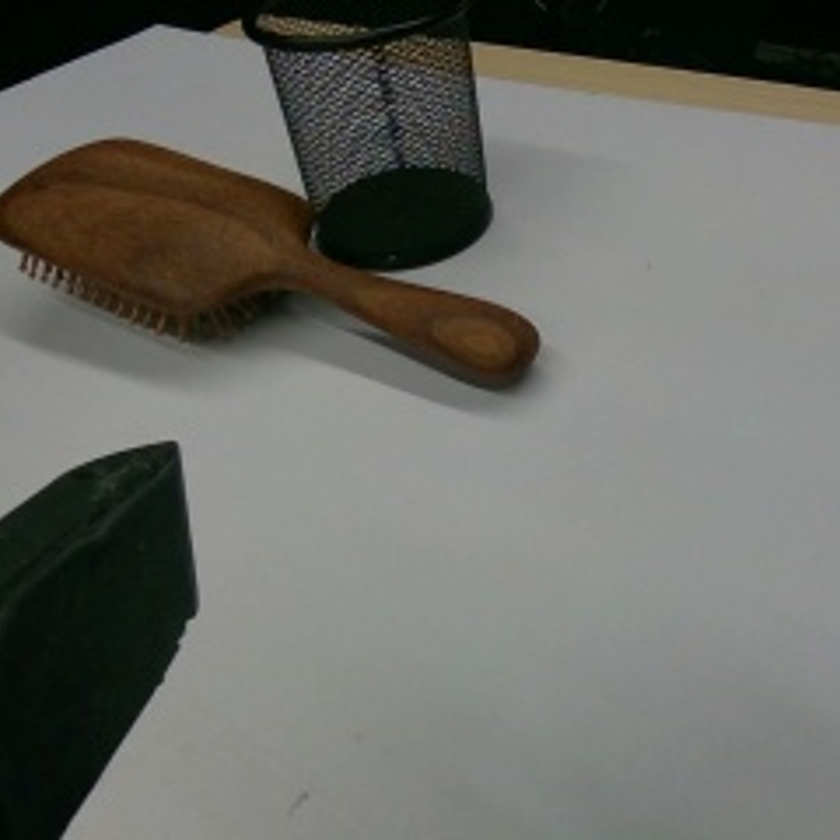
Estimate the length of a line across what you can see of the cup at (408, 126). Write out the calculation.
True size ~ 7.4 cm
Edges: (293, 138), (478, 119)
Size in pixels = sqrt((478 - 293)**2 + (138 - 119)**2) = 186 px
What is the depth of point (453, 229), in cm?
32.8
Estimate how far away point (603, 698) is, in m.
0.187
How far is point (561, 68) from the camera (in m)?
0.528
